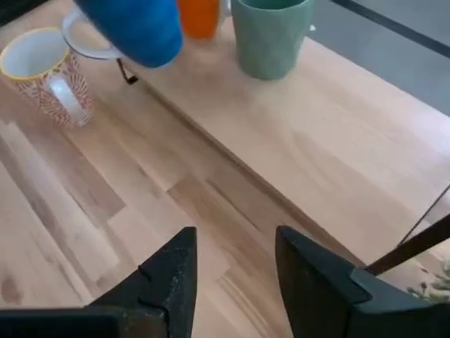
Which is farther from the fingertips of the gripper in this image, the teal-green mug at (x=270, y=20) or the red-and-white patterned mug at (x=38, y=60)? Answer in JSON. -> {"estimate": "red-and-white patterned mug"}
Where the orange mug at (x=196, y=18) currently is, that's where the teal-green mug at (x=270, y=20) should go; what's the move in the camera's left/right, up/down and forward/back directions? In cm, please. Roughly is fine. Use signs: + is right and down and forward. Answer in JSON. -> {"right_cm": -8, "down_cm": -5, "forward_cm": 9}
